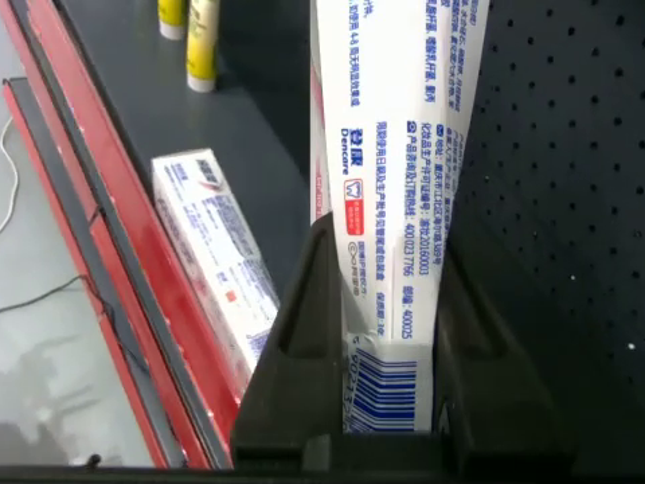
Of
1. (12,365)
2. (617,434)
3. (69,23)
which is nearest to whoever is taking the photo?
(617,434)

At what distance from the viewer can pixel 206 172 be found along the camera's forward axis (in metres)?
0.329

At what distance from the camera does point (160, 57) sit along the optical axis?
1.610 ft

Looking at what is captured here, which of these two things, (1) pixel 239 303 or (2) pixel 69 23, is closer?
(1) pixel 239 303

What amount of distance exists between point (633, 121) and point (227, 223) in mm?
329

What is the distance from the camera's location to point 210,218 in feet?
0.989

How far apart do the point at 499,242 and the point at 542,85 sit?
0.509ft

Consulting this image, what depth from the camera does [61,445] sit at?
1037mm

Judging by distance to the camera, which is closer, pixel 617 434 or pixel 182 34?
pixel 617 434

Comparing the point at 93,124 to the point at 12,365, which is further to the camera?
the point at 12,365

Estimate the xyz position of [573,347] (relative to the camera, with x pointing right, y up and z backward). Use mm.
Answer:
(232, -98, -408)

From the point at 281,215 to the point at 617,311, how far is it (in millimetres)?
311

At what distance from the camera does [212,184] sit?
1.056ft

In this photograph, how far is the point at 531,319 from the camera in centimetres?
41.4

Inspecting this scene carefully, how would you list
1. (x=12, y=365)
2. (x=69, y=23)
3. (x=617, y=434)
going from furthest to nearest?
1. (x=12, y=365)
2. (x=69, y=23)
3. (x=617, y=434)

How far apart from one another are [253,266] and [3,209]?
1.312 metres

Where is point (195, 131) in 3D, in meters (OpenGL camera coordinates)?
(-0.122, 0.107, -0.442)

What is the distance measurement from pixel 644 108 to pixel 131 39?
49.5 centimetres

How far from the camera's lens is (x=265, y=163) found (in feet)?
1.455

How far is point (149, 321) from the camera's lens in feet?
2.421

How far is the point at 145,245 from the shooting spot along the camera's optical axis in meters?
0.379

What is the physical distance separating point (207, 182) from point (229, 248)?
0.198 ft

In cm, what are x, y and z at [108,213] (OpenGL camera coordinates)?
(-38.8, 5.2, -83.6)
